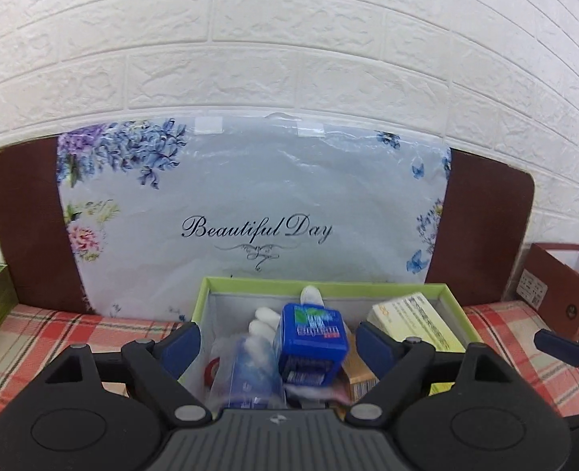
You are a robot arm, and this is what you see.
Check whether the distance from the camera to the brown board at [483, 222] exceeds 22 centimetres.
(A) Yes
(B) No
A

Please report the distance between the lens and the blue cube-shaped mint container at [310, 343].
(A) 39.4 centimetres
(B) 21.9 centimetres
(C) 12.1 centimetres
B

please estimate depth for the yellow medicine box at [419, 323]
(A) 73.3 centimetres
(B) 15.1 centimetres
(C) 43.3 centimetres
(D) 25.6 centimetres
D

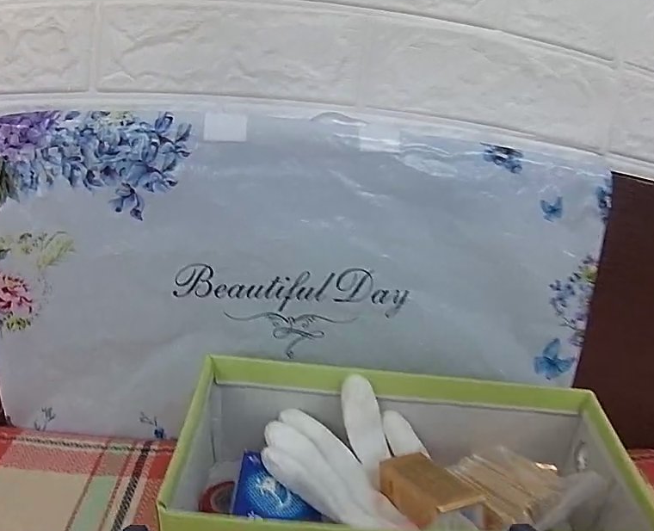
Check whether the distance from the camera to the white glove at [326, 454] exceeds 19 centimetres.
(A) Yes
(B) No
A

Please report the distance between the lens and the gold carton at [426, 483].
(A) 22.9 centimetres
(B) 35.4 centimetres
B

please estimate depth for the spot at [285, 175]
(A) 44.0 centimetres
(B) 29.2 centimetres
A

